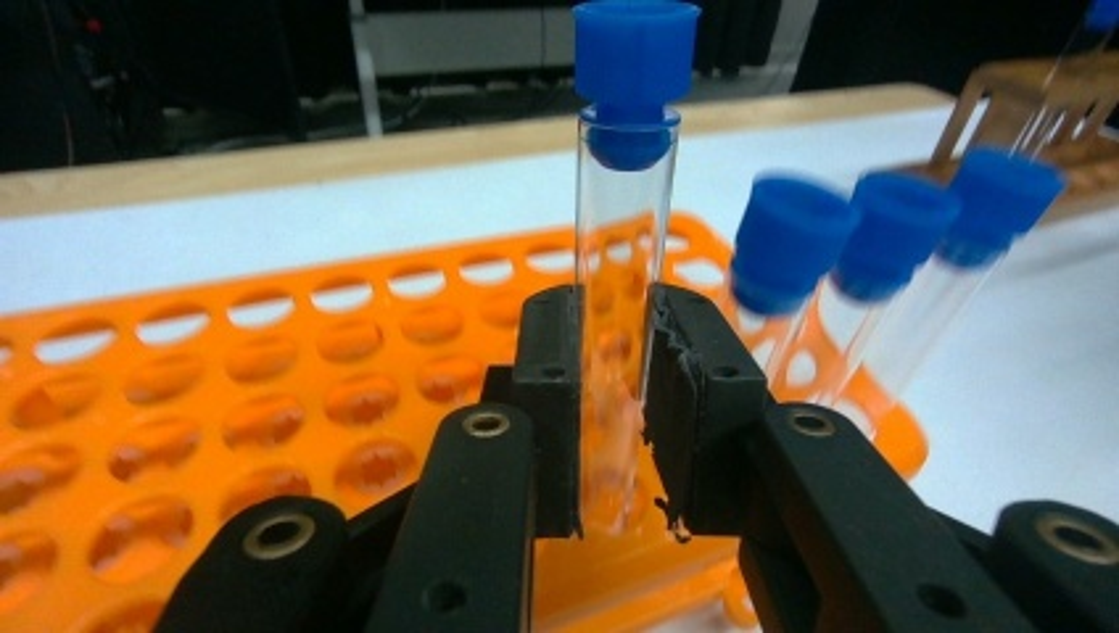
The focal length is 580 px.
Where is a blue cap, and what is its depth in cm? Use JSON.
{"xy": [798, 220], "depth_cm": 8.2}
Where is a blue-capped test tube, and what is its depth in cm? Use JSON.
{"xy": [634, 35], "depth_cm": 5.9}
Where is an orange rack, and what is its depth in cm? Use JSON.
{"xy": [204, 399], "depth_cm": 13.9}
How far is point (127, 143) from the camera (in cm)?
137.3
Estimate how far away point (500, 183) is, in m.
0.332
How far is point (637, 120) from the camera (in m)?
0.065
